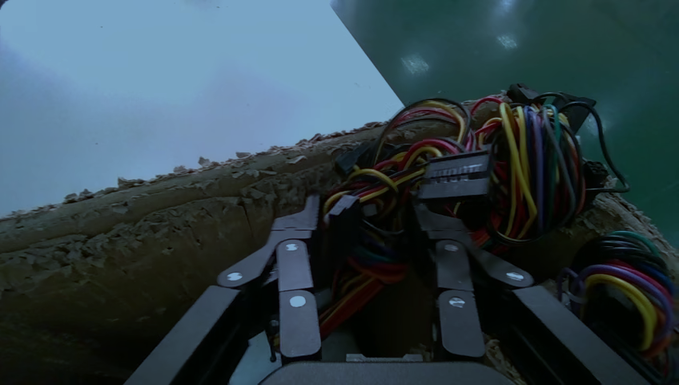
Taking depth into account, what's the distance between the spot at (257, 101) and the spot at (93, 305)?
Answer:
408 millimeters.
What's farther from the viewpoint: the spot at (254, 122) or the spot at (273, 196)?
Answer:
The spot at (254, 122).
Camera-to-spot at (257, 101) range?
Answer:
527 millimeters.
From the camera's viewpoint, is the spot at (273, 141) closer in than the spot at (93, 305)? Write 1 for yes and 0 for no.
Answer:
0
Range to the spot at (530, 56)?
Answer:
1557 millimeters.
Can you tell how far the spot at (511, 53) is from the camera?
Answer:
1567 millimeters.
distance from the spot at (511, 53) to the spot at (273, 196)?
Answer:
1739 millimeters.
